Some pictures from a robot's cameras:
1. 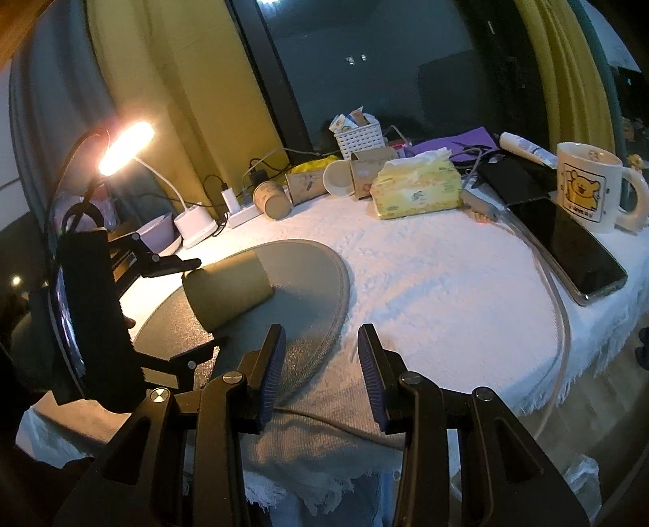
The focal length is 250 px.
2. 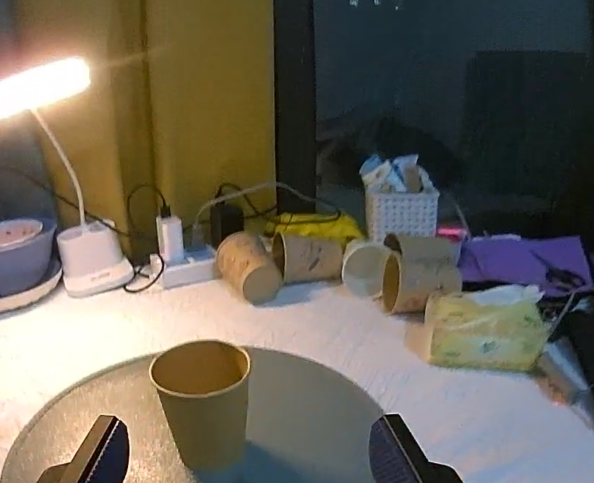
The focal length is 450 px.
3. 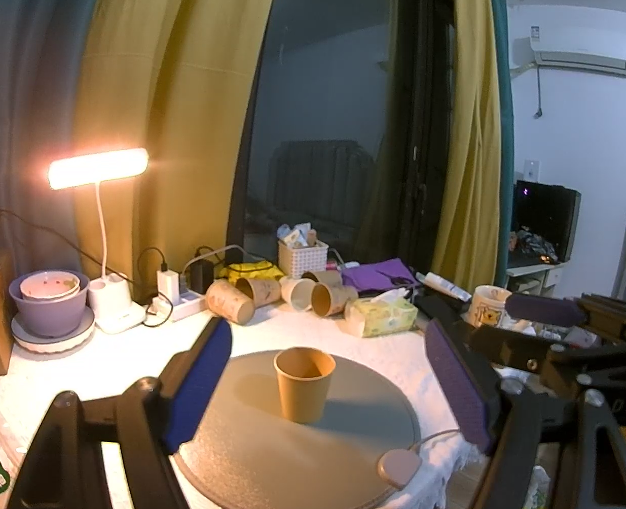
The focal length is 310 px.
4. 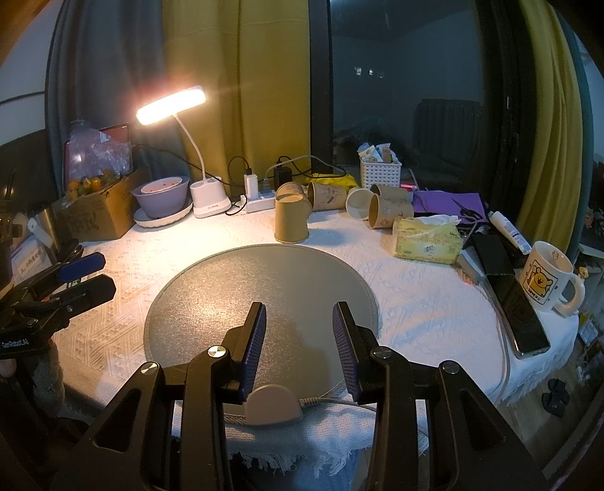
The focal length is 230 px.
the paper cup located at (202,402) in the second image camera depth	10 inches
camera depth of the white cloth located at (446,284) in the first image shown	8 inches
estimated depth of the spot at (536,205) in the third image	62 inches
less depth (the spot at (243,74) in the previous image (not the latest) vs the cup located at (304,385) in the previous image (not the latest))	the cup located at (304,385) in the previous image (not the latest)
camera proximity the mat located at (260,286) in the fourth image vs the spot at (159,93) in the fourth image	the mat located at (260,286) in the fourth image
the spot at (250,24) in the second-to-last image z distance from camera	19 inches
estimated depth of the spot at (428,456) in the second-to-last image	12 inches
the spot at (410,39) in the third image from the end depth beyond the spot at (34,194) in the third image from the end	4 inches
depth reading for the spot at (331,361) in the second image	17 inches
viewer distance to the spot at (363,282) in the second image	22 inches
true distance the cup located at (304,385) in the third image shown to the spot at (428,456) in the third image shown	7 inches
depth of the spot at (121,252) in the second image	25 inches
